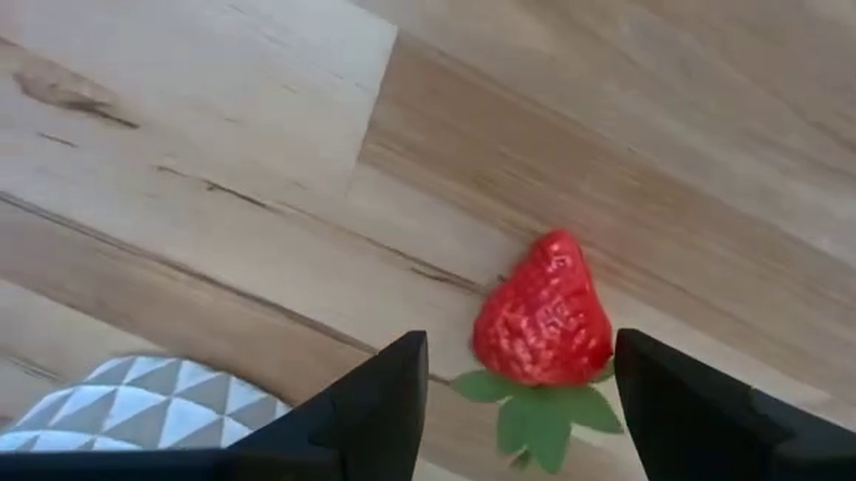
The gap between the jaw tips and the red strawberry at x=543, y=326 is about 7 millimeters.
